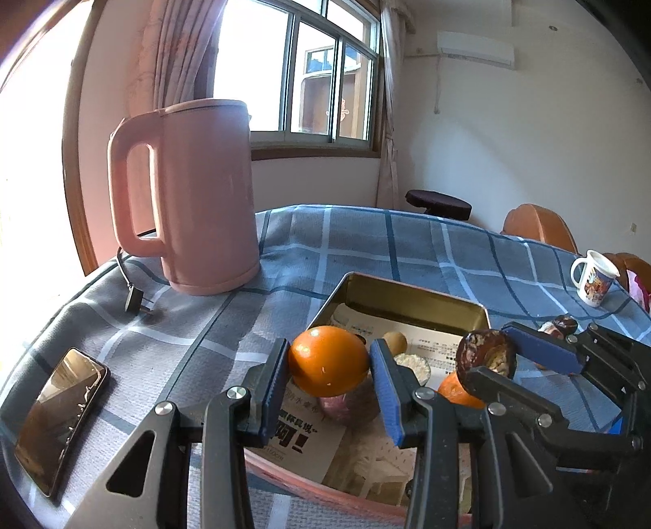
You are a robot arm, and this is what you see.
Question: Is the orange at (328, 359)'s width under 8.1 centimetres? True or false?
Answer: true

